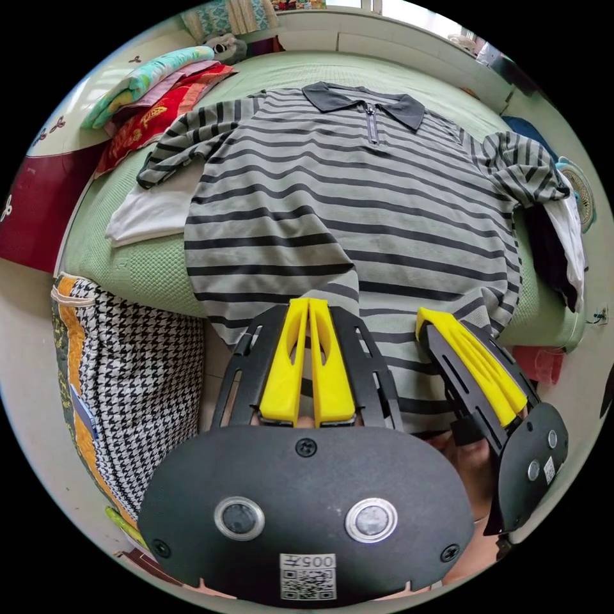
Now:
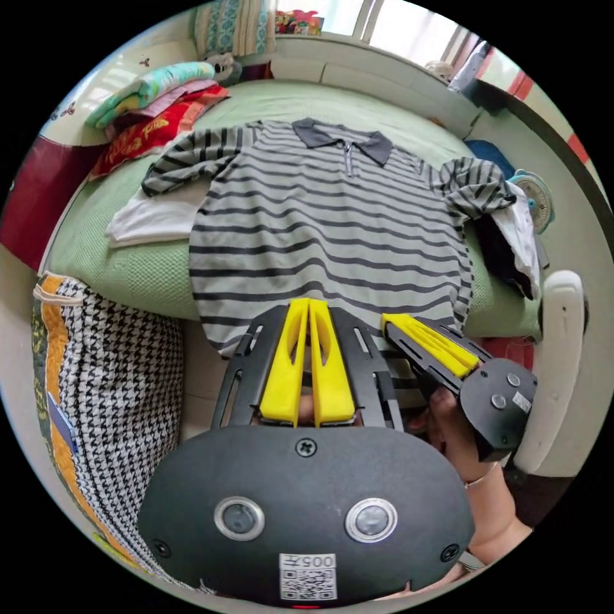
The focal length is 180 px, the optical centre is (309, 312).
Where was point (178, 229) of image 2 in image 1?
[173, 223]
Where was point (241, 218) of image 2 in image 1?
[239, 201]
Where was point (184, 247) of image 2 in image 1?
[179, 243]
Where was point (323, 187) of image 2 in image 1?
[339, 156]
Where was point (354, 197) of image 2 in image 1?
[379, 169]
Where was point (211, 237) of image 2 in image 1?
[207, 229]
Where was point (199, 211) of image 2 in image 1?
[193, 200]
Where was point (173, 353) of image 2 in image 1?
[192, 337]
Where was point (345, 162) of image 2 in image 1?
[367, 126]
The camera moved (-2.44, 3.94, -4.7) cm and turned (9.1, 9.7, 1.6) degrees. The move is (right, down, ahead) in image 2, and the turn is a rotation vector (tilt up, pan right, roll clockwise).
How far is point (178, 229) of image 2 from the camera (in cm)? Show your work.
In image 1: (173, 223)
Lens distortion: too large to triangulate
Estimated depth: about 22.8 cm
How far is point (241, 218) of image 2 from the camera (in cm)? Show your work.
In image 1: (239, 201)
Lens distortion: too large to triangulate
Estimated depth: about 25.1 cm
